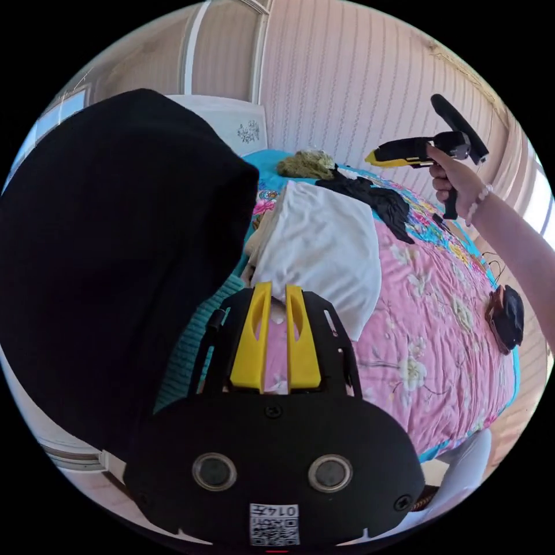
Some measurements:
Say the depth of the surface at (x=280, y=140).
1.364 m.
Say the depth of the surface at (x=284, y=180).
0.870 m.
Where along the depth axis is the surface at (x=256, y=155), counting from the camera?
1.184 m.
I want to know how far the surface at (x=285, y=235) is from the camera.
0.334 m.
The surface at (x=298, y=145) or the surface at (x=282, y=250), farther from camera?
The surface at (x=298, y=145).
